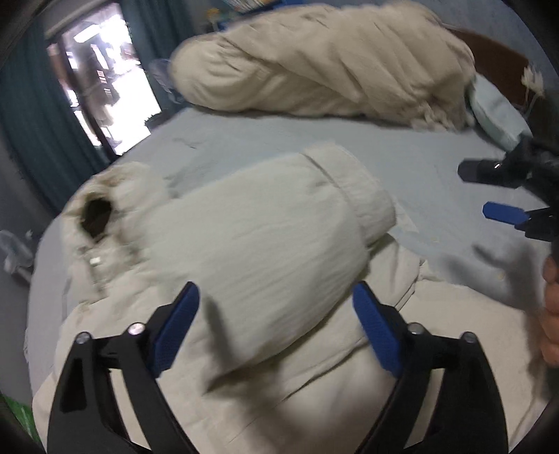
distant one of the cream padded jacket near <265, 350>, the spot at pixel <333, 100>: the spot at pixel <333, 100>
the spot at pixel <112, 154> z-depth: 1745 mm
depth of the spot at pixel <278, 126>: 552 mm
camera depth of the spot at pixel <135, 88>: 1603 mm
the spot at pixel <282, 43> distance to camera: 408 mm
